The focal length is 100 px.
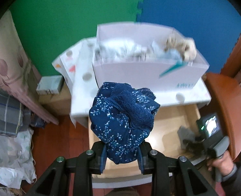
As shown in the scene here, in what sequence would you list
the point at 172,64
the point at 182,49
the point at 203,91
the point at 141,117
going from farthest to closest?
the point at 203,91
the point at 182,49
the point at 172,64
the point at 141,117

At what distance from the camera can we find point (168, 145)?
31.4 centimetres

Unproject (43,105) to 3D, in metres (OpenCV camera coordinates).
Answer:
(-0.504, 0.038, 0.509)

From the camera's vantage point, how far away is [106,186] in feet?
0.547

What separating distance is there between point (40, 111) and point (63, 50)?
1.191 feet

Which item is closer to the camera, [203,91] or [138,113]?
[138,113]

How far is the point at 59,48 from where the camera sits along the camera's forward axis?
42.7 cm

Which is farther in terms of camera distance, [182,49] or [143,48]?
[143,48]

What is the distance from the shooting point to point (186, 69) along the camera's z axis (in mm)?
187

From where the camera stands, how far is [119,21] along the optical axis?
0.376 metres

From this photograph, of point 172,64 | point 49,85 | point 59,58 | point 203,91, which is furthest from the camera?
point 49,85

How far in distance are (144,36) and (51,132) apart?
2.855ft

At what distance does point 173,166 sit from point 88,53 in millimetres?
399

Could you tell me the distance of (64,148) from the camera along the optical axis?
1.885 feet

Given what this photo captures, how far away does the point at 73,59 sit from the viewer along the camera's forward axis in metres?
0.390

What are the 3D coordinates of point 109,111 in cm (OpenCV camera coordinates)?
(-1.0, 1.2, 8.5)

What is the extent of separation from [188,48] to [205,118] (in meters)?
0.190

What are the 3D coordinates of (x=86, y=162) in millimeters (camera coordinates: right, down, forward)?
(-26, 49, 61)

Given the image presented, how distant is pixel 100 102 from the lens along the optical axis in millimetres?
87

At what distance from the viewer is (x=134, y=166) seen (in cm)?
27.7

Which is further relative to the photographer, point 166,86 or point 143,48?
point 143,48

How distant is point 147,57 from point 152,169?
0.850 feet

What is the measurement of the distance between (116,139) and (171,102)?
0.220 metres
